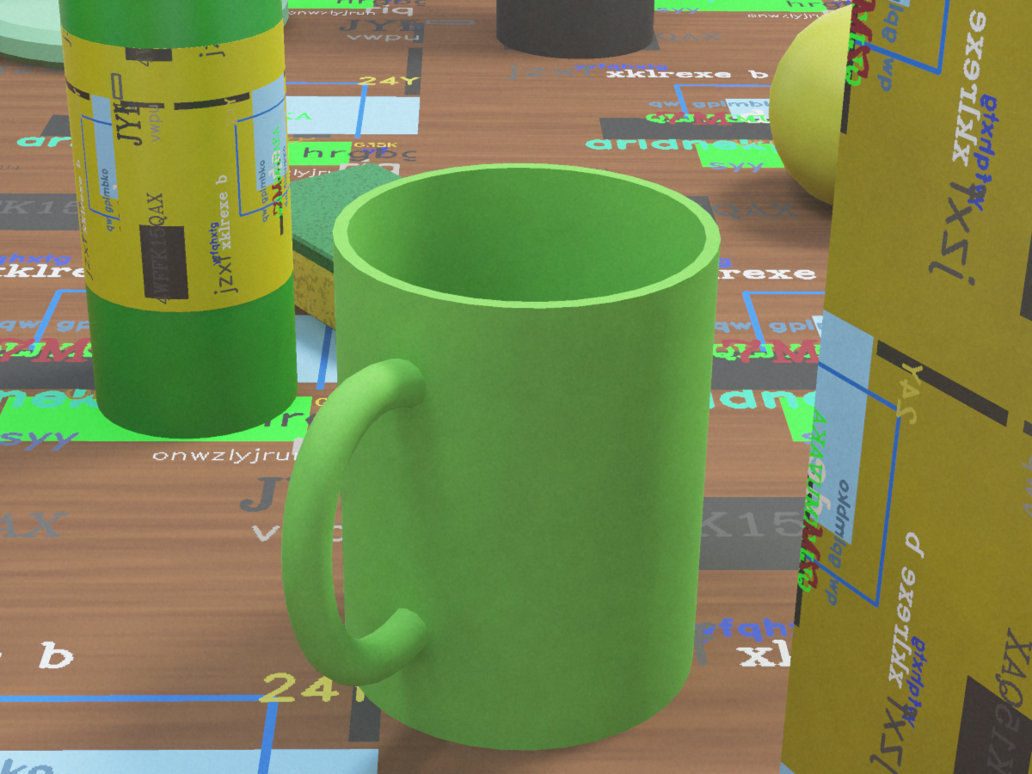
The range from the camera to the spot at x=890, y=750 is 360 millimeters.
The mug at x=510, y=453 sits 386 millimeters from the camera.
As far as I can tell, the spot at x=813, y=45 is 683 millimeters from the camera.
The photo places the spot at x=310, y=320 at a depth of 621 millimeters.
